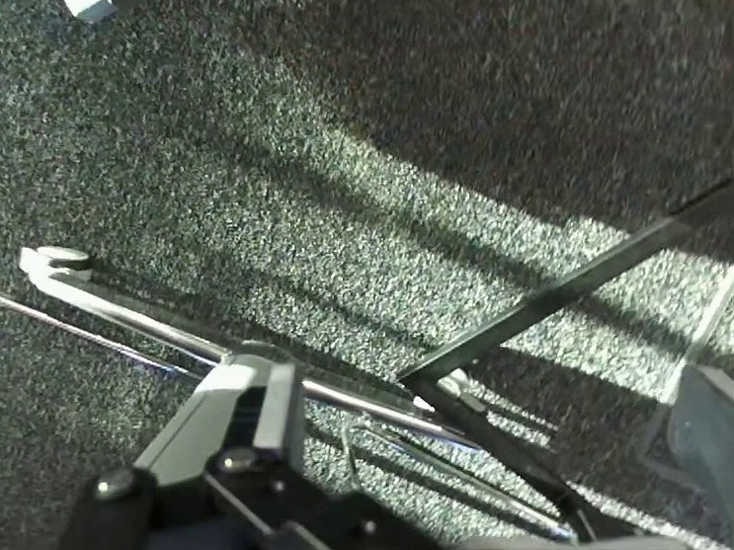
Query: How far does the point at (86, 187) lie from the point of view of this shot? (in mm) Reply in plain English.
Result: The point at (86, 187) has a depth from the camera of 888 mm.
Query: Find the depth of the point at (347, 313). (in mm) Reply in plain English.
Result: From where the picture was taken, the point at (347, 313) is about 905 mm away.
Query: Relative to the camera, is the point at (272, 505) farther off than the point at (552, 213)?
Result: No
